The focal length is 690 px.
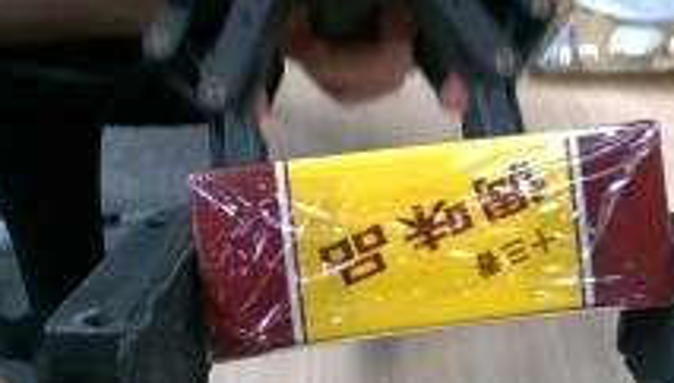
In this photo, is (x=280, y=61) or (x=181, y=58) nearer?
(x=181, y=58)

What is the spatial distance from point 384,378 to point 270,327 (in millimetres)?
175

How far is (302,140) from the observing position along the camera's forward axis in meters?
0.376

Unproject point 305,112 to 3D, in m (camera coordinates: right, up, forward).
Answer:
(-0.018, 0.045, 0.398)

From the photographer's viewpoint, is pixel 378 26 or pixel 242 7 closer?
pixel 242 7

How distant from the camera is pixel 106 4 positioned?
0.363m

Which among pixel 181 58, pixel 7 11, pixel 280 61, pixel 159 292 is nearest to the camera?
pixel 159 292

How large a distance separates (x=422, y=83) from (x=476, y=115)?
8.83 inches

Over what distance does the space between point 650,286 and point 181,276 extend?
56 mm

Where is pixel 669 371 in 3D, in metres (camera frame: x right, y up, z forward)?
(0.042, -0.023, 0.085)

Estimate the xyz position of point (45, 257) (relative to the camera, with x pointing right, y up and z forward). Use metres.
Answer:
(-0.207, -0.047, 0.494)

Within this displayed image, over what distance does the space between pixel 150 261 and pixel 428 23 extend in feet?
0.455

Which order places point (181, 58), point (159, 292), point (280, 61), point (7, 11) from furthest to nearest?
point (7, 11) > point (280, 61) > point (181, 58) > point (159, 292)

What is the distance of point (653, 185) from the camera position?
8.3 cm

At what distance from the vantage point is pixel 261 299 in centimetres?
8.3

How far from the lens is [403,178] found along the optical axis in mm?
83

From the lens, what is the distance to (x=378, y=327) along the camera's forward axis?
0.269 ft

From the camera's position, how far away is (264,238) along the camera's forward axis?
83mm

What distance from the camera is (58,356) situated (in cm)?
6.7

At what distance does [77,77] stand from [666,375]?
35.4 centimetres

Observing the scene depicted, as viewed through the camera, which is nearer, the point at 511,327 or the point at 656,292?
the point at 656,292

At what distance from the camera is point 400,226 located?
8.3 cm
